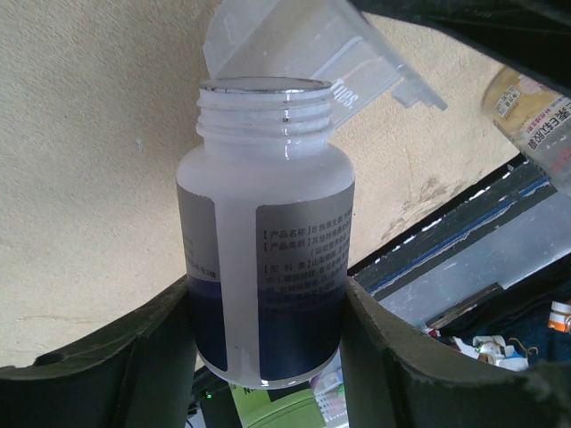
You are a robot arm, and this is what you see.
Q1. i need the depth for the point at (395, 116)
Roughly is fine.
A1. 0.19 m

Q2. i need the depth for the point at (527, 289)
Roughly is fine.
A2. 0.91 m

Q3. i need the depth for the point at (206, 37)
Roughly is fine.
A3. 0.12 m

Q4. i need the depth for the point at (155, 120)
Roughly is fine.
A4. 0.14 m

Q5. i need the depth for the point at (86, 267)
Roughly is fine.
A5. 0.19 m

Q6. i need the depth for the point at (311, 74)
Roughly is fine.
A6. 0.12 m

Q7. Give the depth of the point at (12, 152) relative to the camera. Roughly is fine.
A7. 0.12 m

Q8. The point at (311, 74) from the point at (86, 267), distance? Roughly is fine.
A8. 0.15 m

